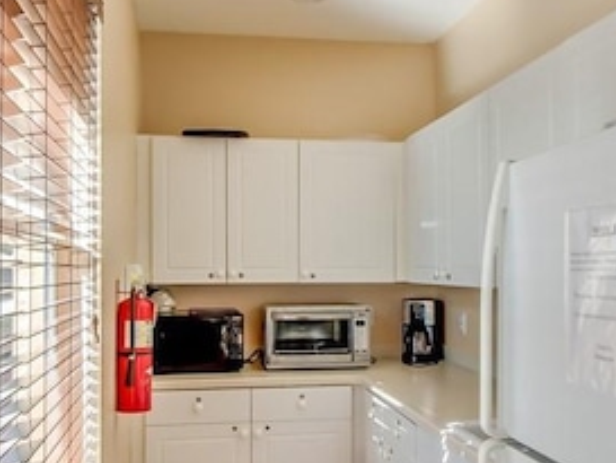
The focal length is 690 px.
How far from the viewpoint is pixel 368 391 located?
3.17 m

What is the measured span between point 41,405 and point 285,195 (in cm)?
231

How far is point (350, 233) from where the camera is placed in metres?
3.64

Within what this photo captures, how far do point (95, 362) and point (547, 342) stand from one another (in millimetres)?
1314

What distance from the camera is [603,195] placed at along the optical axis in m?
1.18

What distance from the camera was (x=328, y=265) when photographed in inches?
143

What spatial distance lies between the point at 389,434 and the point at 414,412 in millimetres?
412

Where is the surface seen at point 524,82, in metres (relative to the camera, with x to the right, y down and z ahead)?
(0.76, -0.52, 2.42)

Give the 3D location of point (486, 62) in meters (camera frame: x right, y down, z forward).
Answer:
(0.87, -0.82, 3.38)

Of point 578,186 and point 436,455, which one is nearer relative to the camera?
point 578,186

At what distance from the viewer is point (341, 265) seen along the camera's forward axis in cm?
363

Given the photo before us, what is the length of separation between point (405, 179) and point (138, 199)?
1.37m

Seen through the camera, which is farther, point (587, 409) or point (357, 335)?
point (357, 335)

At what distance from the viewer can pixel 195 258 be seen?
349 centimetres

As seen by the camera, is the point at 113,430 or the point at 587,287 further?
the point at 113,430

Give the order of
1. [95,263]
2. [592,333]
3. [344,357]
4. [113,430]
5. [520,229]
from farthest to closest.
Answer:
1. [344,357]
2. [113,430]
3. [95,263]
4. [520,229]
5. [592,333]

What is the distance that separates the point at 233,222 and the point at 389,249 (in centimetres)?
83

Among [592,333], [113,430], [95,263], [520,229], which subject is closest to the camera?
[592,333]

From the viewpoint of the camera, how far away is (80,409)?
6.06 feet

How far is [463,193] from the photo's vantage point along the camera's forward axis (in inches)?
115

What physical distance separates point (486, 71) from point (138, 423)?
2320 millimetres

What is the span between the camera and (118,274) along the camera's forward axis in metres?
2.52

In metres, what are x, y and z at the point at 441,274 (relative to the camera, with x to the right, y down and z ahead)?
(0.61, 0.20, 3.11)
